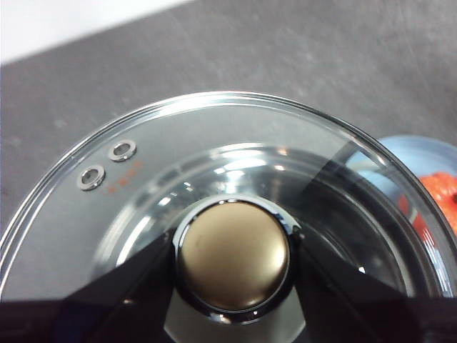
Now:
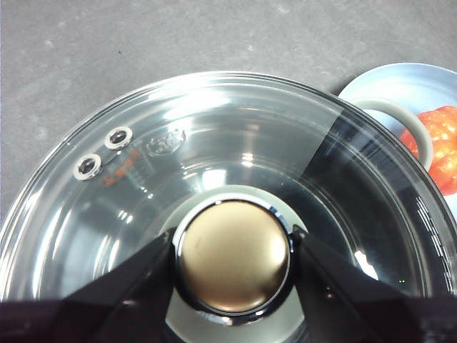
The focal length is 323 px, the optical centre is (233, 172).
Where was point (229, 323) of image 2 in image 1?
moved
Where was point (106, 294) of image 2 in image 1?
on the gripper
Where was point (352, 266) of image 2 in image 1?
on the gripper
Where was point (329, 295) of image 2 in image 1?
on the gripper
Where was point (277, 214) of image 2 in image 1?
moved
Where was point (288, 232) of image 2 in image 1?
moved
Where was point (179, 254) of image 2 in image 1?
moved
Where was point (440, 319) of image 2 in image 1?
on the gripper
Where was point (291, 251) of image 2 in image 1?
moved
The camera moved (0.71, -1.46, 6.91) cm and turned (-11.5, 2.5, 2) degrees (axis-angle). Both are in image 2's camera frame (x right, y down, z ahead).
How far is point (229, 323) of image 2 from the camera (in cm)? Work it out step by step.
Same point in image 1: it moved, so can't triangulate
Depth ≈ 10.6 cm
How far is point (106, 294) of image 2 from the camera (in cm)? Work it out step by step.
Same point in image 1: it moves with the camera, so can't triangulate
Depth ≈ 8.2 cm
